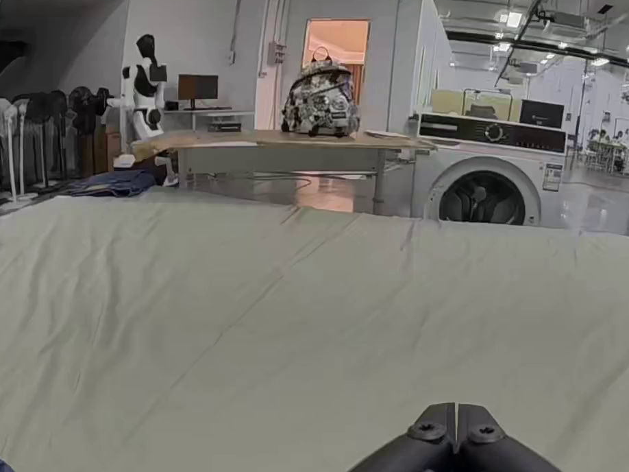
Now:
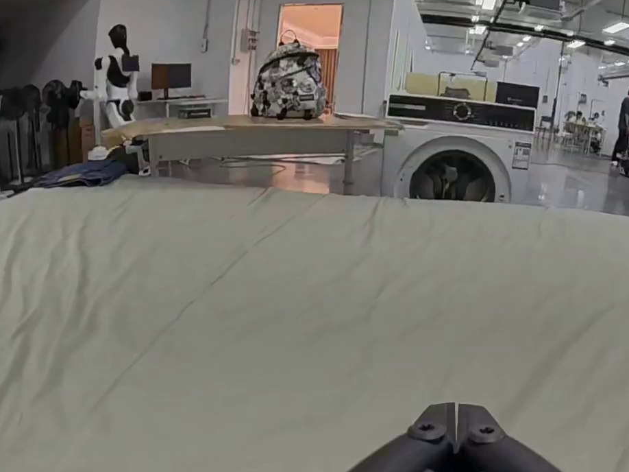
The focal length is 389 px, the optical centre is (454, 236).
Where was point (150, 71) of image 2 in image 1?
[177, 82]
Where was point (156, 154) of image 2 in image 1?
[185, 167]
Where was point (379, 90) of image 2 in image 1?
[405, 106]
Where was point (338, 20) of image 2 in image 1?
[365, 35]
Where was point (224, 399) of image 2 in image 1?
[269, 431]
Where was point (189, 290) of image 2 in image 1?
[226, 313]
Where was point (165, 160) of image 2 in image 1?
[193, 172]
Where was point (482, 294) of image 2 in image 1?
[524, 324]
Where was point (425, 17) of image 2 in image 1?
[450, 34]
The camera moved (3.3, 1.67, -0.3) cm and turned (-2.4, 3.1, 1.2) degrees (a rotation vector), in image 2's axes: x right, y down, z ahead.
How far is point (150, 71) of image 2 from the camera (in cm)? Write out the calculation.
Match in image 1: (177, 82)
Lens distortion: too large to triangulate
Depth ≈ 403.8 cm
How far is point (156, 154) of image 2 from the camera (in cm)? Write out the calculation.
Match in image 1: (185, 167)
Lens distortion: too large to triangulate
Depth ≈ 93.8 cm
